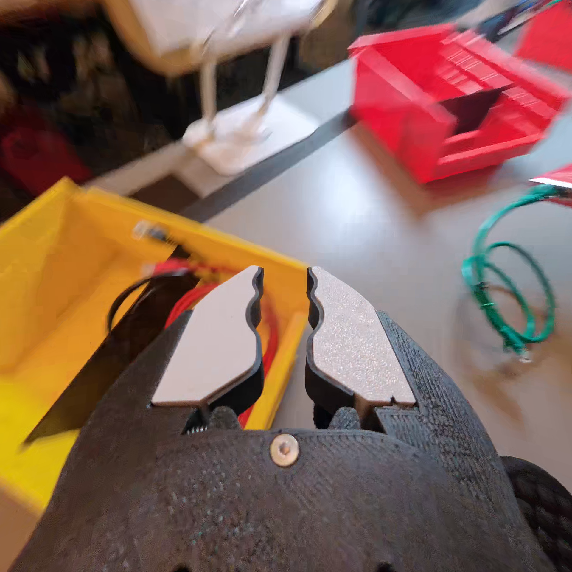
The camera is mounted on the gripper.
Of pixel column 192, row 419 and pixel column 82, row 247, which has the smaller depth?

pixel column 192, row 419

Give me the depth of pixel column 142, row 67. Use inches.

approx. 59.6 in

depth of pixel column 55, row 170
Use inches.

approx. 50.0 in

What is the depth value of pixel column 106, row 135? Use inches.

approx. 63.2 in

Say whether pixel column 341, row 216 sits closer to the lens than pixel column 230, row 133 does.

yes

